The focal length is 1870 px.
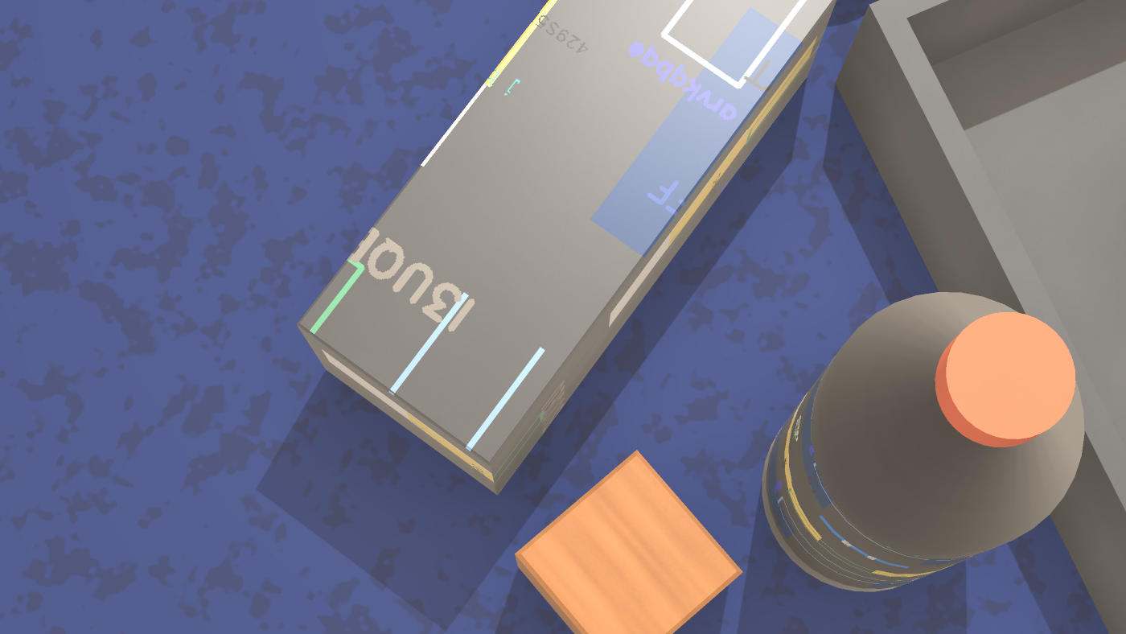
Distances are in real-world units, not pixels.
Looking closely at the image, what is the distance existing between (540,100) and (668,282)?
9.7 cm

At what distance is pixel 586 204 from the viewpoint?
1.918ft

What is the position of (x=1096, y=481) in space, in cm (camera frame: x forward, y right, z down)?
(58.0, 16.5, 5.1)

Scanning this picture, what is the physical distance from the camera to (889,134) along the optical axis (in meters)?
0.637

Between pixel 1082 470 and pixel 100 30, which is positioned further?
pixel 100 30

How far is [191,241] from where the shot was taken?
660 mm

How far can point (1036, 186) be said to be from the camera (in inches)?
26.06

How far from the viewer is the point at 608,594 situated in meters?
0.583

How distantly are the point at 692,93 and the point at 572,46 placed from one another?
4.1 cm

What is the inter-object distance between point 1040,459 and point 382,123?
293 millimetres

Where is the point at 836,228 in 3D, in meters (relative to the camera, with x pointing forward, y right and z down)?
(0.662, 0.097, -0.031)

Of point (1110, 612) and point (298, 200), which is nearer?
point (1110, 612)

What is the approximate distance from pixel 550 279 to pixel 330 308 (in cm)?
6.9

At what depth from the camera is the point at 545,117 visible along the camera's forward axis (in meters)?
0.591

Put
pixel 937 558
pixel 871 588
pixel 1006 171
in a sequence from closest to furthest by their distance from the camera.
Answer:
1. pixel 937 558
2. pixel 871 588
3. pixel 1006 171

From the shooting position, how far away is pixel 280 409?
25.48 inches

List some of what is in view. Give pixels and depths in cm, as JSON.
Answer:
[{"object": "block", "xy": [626, 557], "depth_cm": 58.6}]

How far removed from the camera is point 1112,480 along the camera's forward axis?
1.861 feet
